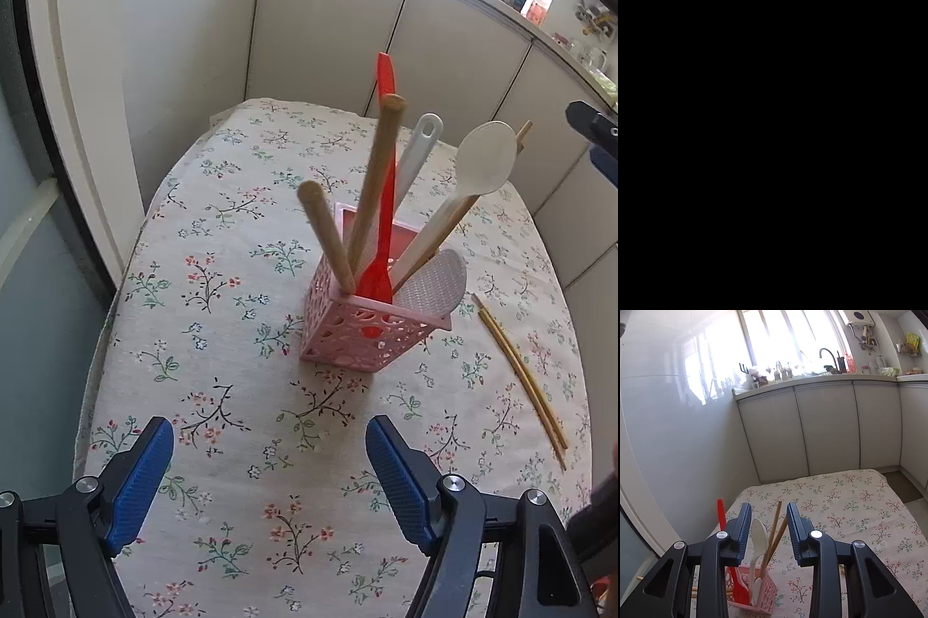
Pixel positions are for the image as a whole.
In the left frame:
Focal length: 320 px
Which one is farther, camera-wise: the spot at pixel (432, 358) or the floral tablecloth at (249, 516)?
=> the spot at pixel (432, 358)
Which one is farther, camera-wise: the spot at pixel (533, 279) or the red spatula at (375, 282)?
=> the spot at pixel (533, 279)
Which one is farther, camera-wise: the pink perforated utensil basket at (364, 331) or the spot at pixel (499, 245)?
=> the spot at pixel (499, 245)
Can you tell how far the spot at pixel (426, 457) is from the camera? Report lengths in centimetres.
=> 8.5 centimetres
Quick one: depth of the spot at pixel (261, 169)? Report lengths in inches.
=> 14.2 inches
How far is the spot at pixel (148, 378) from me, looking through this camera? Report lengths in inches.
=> 8.1 inches
